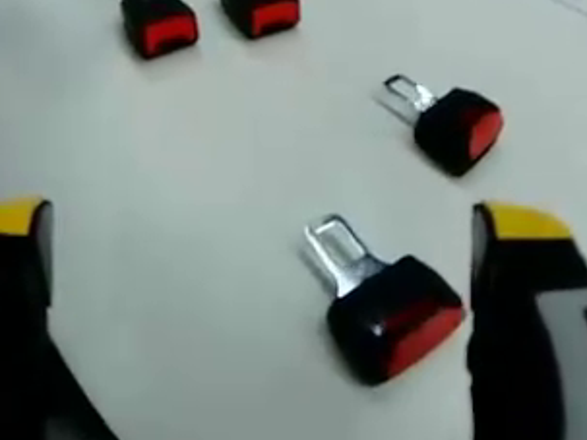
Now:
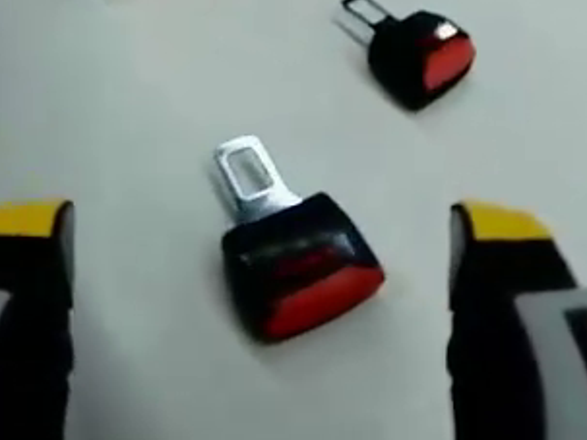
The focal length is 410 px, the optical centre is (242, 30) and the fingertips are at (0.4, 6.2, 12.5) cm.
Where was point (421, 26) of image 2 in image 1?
[460, 103]
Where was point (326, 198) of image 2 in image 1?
[413, 259]
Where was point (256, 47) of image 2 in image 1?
[313, 129]
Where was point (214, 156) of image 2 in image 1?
[302, 234]
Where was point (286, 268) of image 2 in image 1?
[389, 322]
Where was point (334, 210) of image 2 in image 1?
[422, 268]
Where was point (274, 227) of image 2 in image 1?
[374, 289]
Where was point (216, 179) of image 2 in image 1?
[306, 253]
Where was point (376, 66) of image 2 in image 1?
[422, 141]
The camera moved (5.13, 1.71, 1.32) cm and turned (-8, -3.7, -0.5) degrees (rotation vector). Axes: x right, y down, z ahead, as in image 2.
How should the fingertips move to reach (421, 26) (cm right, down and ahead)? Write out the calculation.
In image 1: (460, 103)
Lens distortion: too large to triangulate
Depth ≈ 20.5 cm
Right of the camera ≈ 9.6 cm
Down from the camera ≈ -0.2 cm
Offset = (right, down, depth) - fingertips = (9.6, -0.2, 20.5) - (0.4, 6.2, 12.5) = (9.2, -6.4, 8.0) cm
Between the fingers? no
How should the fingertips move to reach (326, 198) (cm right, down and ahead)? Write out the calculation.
In image 1: (413, 259)
Lens distortion: too large to triangulate
Depth ≈ 14.2 cm
Right of the camera ≈ 3.2 cm
Down from the camera ≈ 6.3 cm
Offset = (right, down, depth) - fingertips = (3.2, 6.3, 14.2) - (0.4, 6.2, 12.5) = (2.8, 0.1, 1.7) cm
Between the fingers? no
